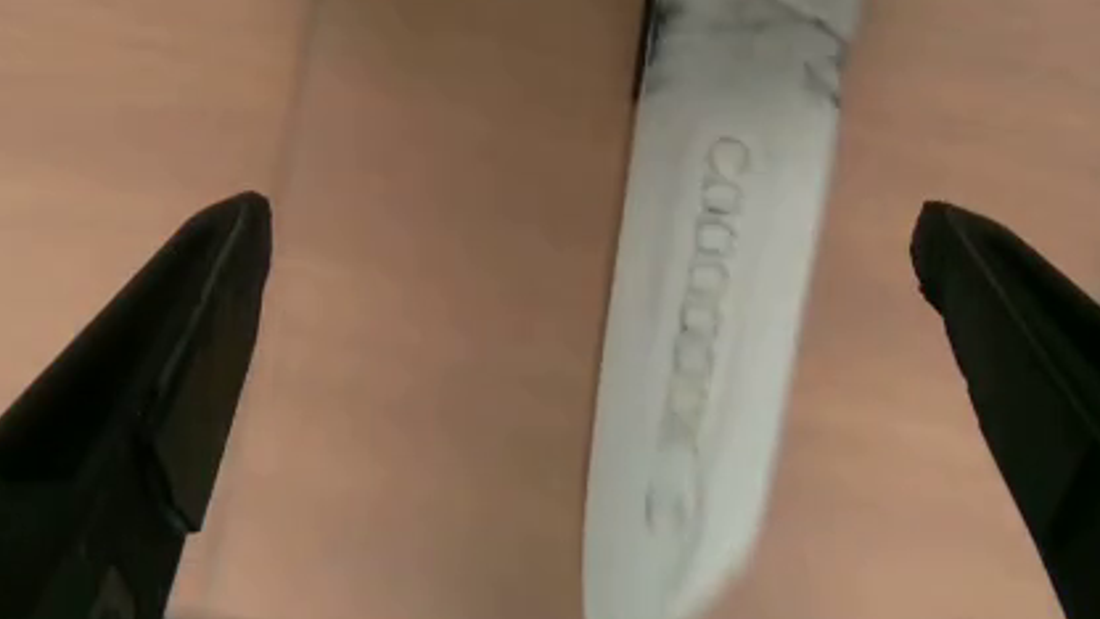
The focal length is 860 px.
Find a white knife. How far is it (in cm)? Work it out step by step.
Pixel: (712, 353)
Edges: (624, 195), (818, 238)
Size in pixels = sqrt((818 - 624)**2 + (238 - 195)**2) = 199 px
Real size ~ 4.5 cm
Distance from the camera = focal length * real size / size in pixels = 860 * 4.5 / 199 = 19.4 cm
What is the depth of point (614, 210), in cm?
20.2
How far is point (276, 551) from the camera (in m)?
0.205
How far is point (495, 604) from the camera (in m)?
0.205
